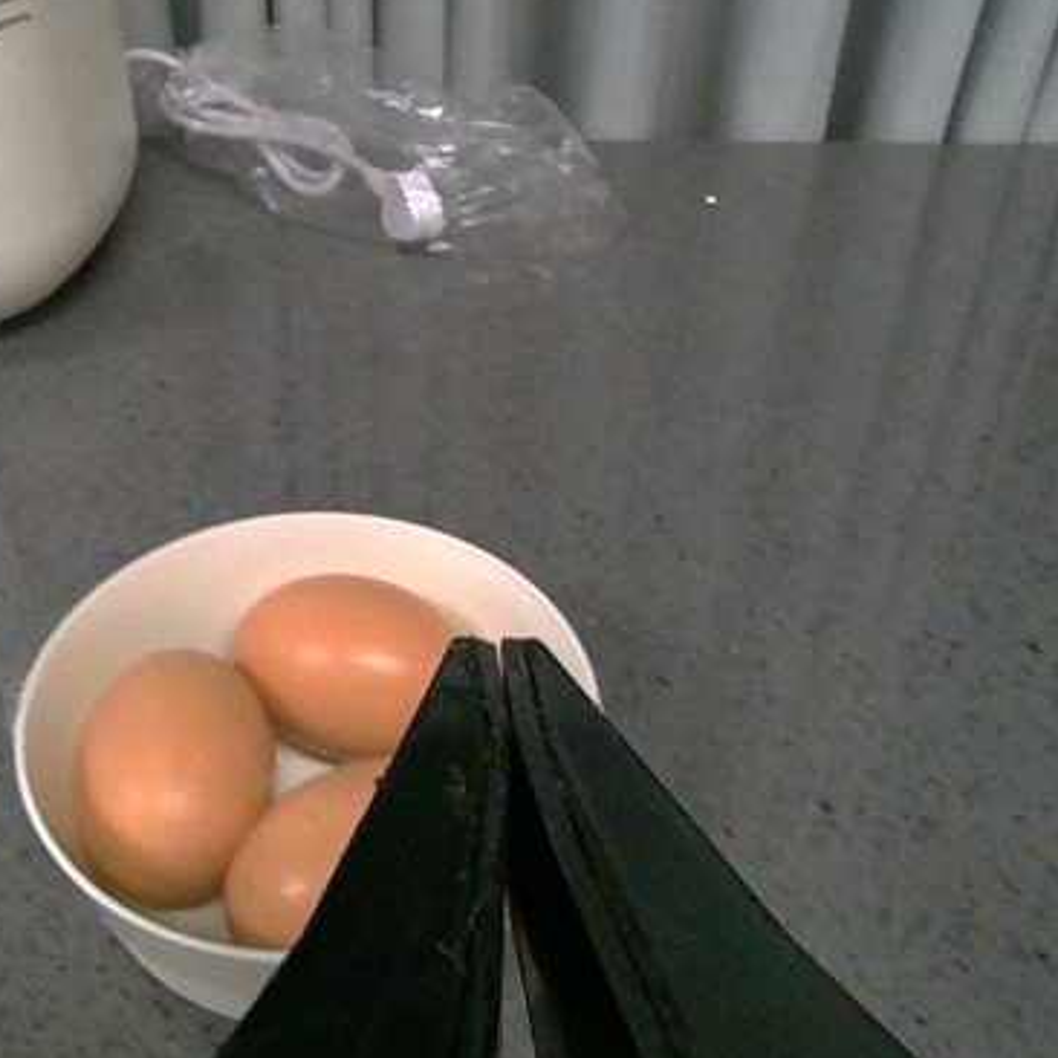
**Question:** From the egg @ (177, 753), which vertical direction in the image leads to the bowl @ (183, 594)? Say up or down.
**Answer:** up

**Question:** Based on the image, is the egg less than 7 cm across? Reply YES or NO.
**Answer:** YES

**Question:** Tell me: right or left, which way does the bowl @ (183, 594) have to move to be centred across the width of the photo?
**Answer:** right

